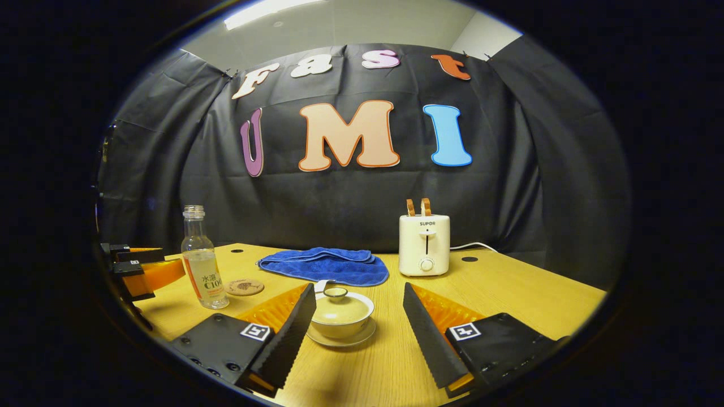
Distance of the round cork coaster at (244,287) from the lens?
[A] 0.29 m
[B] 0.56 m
[A]
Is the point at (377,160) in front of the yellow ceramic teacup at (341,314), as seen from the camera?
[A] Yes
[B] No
[B]
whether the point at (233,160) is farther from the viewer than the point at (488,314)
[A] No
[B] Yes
[B]
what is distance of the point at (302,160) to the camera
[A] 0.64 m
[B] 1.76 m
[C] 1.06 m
[A]
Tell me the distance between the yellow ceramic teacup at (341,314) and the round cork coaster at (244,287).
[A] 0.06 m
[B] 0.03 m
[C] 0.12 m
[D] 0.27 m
[D]
